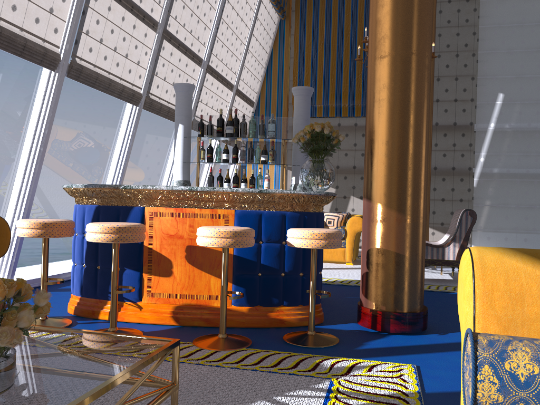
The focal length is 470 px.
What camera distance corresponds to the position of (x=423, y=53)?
3.56 m

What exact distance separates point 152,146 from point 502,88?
2333cm

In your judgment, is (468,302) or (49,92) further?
(49,92)

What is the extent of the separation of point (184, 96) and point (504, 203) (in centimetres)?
689

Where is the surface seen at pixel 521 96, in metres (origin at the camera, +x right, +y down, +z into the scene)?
(4.65, -2.14, 9.02)

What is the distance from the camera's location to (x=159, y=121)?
29212 mm

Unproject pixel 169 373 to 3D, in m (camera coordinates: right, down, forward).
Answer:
(-0.60, 0.90, 2.55)

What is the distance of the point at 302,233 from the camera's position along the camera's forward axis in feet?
10.3

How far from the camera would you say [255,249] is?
3.59 m

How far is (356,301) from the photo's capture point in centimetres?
477

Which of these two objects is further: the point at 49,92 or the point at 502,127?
the point at 502,127

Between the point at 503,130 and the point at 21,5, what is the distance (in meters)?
8.32

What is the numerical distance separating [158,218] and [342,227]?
15.4 ft

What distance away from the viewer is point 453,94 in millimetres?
9447

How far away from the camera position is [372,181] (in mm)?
3633

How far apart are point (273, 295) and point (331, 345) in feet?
2.14

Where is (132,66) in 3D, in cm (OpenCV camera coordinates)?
(-178, -170, 562)

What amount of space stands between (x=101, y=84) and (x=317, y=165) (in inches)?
113

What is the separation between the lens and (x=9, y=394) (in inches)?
99.6

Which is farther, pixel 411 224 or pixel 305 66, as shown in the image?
pixel 305 66

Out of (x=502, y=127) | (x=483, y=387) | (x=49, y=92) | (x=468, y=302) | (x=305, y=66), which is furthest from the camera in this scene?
(x=305, y=66)

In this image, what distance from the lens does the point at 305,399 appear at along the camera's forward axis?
2.25 meters

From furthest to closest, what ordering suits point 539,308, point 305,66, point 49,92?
point 305,66 > point 49,92 > point 539,308
